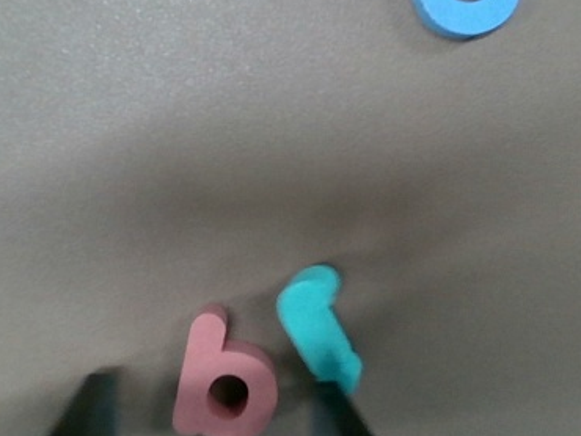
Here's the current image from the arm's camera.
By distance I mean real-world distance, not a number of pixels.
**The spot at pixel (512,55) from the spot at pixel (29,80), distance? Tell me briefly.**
Just about 11.8 cm.

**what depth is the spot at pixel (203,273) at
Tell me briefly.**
15.3 cm, roughly.

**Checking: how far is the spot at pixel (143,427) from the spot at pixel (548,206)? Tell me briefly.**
roughly 11.8 cm

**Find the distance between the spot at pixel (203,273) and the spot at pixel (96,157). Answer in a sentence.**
My estimate is 3.9 cm.

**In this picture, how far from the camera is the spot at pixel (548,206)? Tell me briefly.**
Approximately 15.7 cm.

